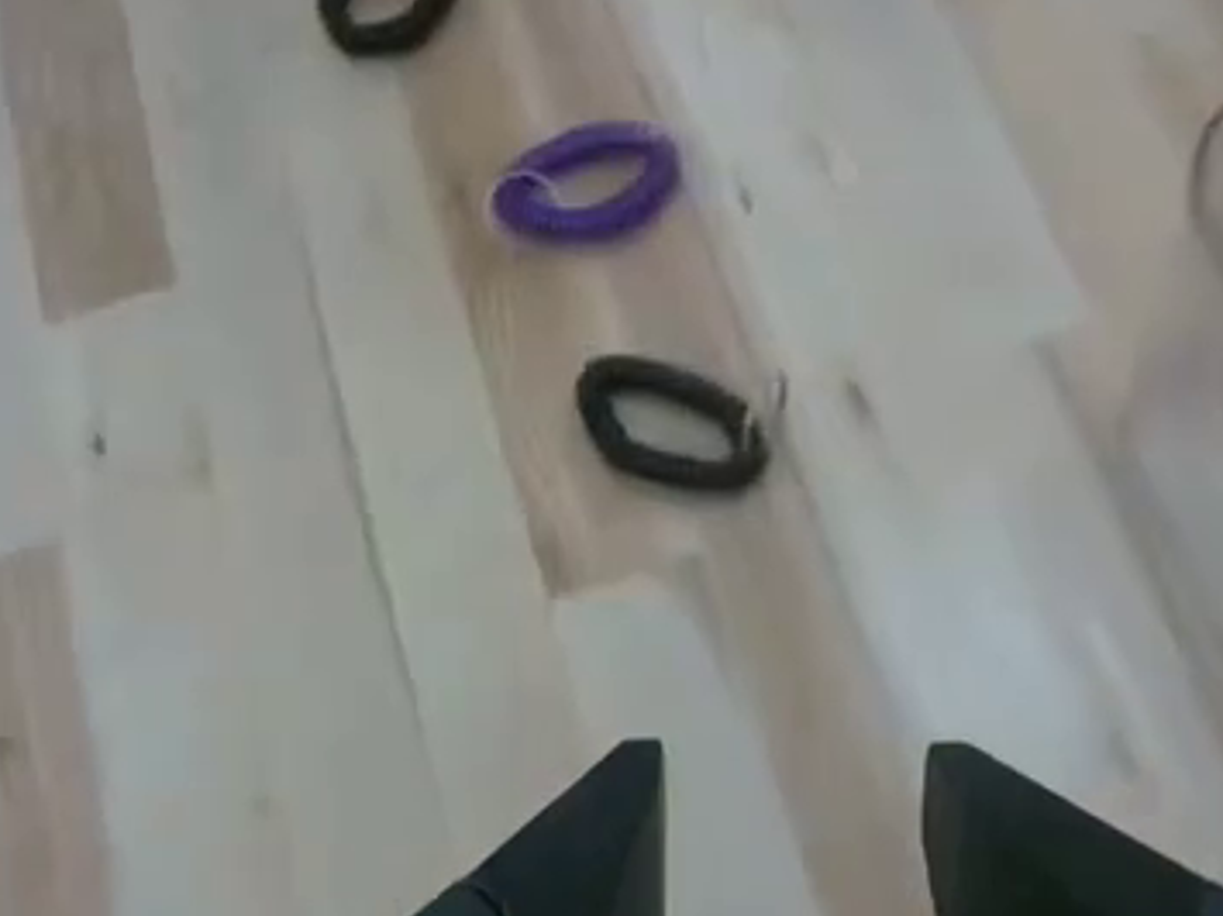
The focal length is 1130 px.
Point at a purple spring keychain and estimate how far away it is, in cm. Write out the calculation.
Pixel: (535, 218)
Edge pixels: (498, 216), (678, 156)
Size in the image = sqrt((678 - 498)^2 + (216 - 156)^2) = 190 px
True size: about 5.8 cm
Depth = focal length * true size / size in the image = 1130 * 5.8 / 190 = 34.5 cm
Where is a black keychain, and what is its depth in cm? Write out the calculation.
Pixel: (621, 377)
Edge pixels: (577, 395), (770, 459)
Size in the image = sqrt((770 - 577)^2 + (459 - 395)^2) = 203 px
True size: about 5.9 cm
Depth = focal length * true size / size in the image = 1130 * 5.9 / 203 = 32.8 cm
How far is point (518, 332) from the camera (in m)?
0.34
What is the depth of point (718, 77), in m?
0.36
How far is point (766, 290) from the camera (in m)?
0.33
